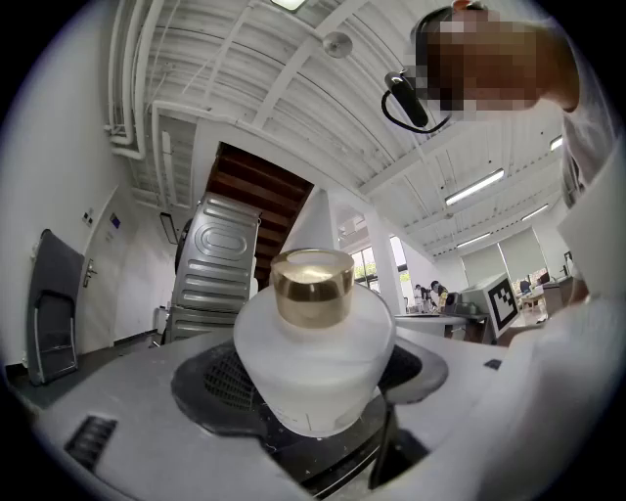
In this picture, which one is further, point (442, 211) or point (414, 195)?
point (442, 211)

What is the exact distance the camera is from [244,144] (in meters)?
1.227

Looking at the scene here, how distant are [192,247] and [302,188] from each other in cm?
157.5

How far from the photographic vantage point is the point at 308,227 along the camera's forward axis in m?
2.060

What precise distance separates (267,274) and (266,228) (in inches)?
34.77

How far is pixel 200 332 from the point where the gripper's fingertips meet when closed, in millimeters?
955

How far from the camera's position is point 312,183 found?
1.791 m

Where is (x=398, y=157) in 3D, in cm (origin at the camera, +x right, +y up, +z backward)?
(114.6, 127.7, -164.8)

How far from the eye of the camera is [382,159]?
1.705 metres

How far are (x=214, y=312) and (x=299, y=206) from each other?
1.715 metres

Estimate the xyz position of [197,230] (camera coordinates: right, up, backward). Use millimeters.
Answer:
(-782, 136, -829)

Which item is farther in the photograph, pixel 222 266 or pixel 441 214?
pixel 441 214

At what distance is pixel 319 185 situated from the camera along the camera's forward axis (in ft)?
5.999

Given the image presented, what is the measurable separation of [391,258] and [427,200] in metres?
1.648

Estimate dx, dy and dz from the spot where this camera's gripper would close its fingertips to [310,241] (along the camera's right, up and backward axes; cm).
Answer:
(-5.7, 17.9, -182.2)

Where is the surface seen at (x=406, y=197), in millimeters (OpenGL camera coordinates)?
(1670, 974, -2336)

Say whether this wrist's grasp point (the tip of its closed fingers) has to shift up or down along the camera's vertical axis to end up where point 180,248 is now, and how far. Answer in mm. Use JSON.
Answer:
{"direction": "up", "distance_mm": 71}

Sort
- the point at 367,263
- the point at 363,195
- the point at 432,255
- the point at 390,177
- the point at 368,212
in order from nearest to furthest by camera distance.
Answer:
the point at 390,177, the point at 363,195, the point at 368,212, the point at 432,255, the point at 367,263

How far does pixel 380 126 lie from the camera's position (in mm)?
1303

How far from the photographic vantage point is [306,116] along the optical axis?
1229mm

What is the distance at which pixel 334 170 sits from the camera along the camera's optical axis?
1802mm

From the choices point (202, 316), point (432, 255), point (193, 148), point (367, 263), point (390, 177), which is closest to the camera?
point (202, 316)

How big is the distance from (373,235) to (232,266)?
1.948 metres

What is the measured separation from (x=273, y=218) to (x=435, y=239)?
4859 millimetres

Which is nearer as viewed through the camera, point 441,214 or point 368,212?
point 368,212

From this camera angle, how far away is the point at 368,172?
1.927m

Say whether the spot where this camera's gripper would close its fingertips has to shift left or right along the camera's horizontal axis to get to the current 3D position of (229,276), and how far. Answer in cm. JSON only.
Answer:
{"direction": "left", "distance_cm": 56.6}
